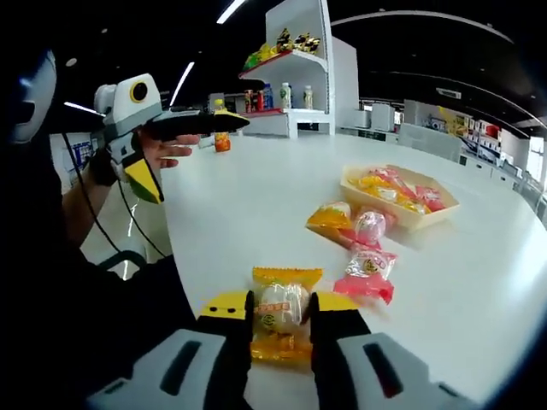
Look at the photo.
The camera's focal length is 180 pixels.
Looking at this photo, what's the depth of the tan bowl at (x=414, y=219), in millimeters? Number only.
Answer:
161
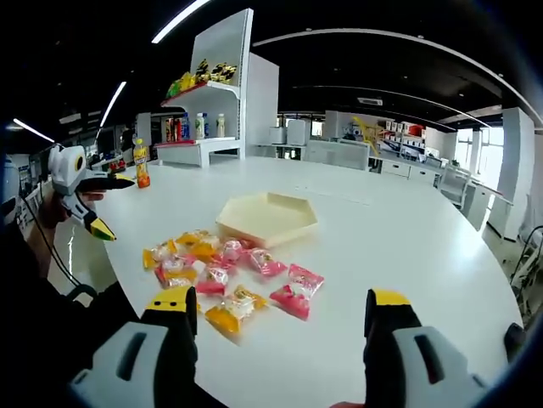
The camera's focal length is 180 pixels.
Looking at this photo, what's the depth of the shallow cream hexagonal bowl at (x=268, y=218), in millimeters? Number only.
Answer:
405
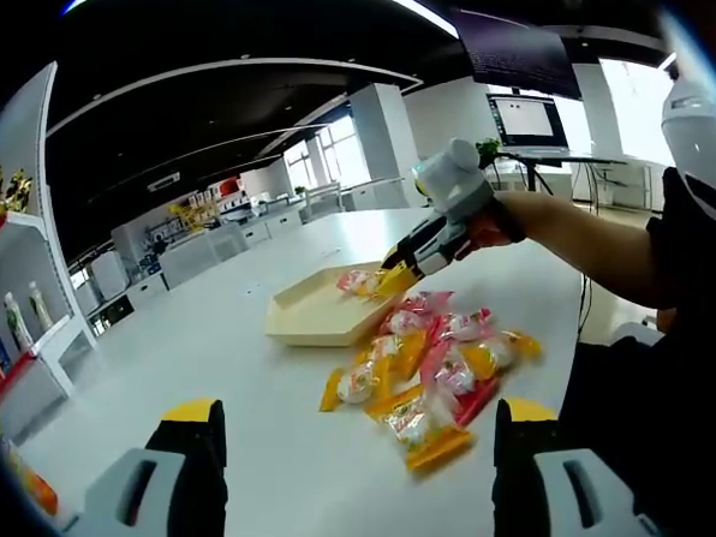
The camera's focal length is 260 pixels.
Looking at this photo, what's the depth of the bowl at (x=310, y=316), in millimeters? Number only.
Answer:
369
